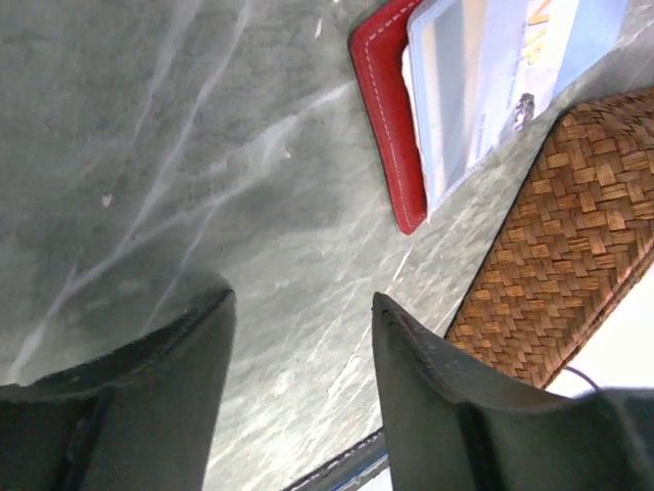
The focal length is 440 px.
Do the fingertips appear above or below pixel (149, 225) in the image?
Below
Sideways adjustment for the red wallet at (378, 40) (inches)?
Right: 0.9 in
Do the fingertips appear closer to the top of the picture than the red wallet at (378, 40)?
No
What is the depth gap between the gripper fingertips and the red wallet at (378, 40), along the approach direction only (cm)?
About 4.0 cm
